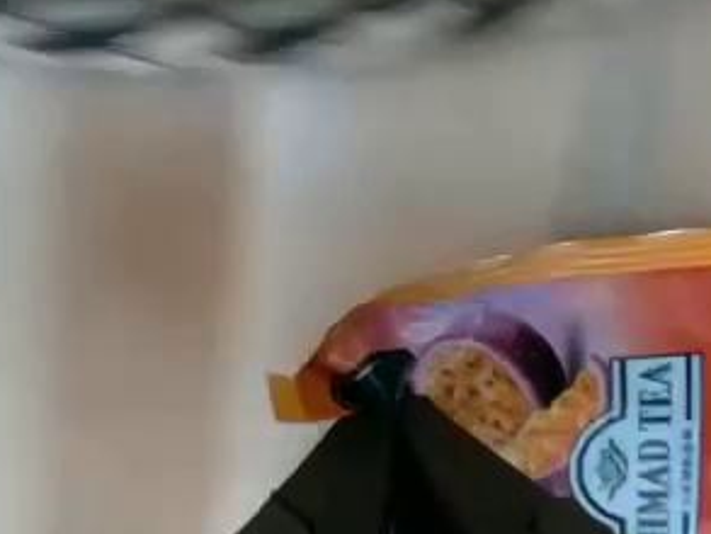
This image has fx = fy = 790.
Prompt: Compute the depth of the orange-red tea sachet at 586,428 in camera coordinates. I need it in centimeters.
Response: 10.8 centimeters

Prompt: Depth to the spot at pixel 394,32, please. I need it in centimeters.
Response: 10.2 centimeters

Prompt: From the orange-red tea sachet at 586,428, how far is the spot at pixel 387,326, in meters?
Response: 0.031 meters

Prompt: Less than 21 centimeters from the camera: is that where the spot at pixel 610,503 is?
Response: yes

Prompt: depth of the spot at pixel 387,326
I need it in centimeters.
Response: 10.4 centimeters

